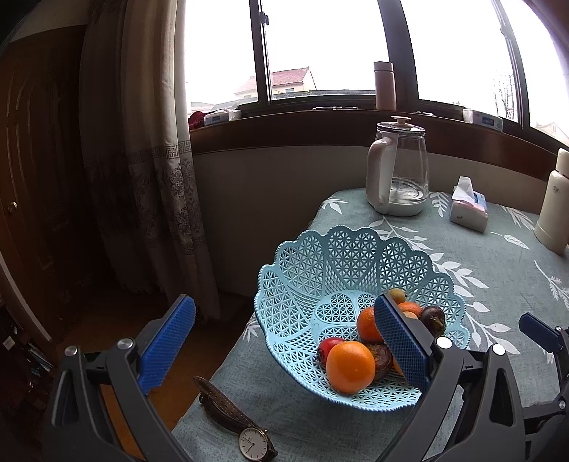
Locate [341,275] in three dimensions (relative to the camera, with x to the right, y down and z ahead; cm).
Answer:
(7.0, 5.5, 26.6)

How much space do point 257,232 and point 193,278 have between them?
0.372 m

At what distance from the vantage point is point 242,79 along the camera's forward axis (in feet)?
2.603

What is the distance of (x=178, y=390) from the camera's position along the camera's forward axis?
71.9 cm

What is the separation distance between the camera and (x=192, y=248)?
88.6cm

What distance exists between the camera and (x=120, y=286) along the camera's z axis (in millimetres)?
1309

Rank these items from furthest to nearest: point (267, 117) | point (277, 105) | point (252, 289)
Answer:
point (252, 289)
point (277, 105)
point (267, 117)

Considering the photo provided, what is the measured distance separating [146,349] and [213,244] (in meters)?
1.019

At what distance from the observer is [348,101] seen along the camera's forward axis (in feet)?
2.202

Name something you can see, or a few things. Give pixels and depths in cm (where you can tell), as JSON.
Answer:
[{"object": "red fruit", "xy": [327, 346]}, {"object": "curtain", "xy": [150, 169], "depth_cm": 81.0}, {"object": "wristwatch", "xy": [241, 427]}]

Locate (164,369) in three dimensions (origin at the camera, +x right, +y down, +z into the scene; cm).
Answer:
(-5.0, 5.7, 7.0)

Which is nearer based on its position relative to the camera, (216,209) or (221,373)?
(221,373)

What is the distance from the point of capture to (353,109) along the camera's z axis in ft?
1.889

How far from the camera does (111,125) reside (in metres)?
0.788

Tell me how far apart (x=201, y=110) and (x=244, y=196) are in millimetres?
489

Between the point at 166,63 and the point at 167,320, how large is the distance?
908mm

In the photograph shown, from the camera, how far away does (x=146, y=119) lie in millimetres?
708

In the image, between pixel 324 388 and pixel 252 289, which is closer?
pixel 324 388
